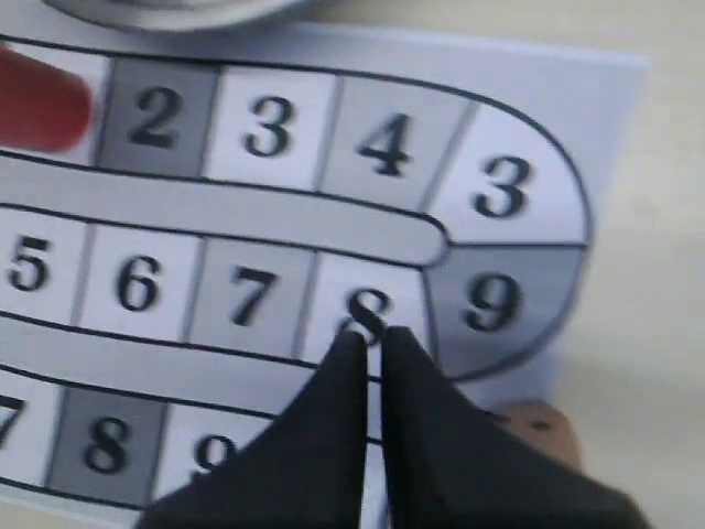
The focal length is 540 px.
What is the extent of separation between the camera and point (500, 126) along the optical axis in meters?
0.190

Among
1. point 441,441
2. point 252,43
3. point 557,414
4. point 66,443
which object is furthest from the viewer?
point 66,443

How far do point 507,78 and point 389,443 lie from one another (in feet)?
0.450

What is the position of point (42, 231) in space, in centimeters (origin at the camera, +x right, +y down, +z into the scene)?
(-12.5, -0.5, 22.1)

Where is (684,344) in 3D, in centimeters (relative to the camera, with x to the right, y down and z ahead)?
(11.3, 3.4, 18.6)

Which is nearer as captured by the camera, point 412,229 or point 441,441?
point 441,441

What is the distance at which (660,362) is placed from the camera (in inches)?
7.40

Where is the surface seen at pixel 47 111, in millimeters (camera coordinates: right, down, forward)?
(-109, -47, 196)

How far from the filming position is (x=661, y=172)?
0.183m

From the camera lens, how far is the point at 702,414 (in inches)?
7.38

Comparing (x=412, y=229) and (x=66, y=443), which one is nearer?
(x=412, y=229)

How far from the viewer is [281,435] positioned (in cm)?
7.5

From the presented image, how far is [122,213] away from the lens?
0.215 meters

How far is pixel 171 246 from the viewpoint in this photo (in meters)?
0.213

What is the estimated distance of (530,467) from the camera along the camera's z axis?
6.3 centimetres

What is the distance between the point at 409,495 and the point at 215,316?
6.08 inches

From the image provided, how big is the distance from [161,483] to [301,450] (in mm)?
179

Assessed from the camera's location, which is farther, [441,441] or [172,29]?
[172,29]

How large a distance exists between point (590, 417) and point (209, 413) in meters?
0.142

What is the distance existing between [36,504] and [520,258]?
0.221m

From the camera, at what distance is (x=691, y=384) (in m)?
0.187

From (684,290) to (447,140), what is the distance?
0.310ft

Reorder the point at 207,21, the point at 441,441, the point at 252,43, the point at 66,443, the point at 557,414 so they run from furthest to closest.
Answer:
1. the point at 66,443
2. the point at 252,43
3. the point at 557,414
4. the point at 207,21
5. the point at 441,441
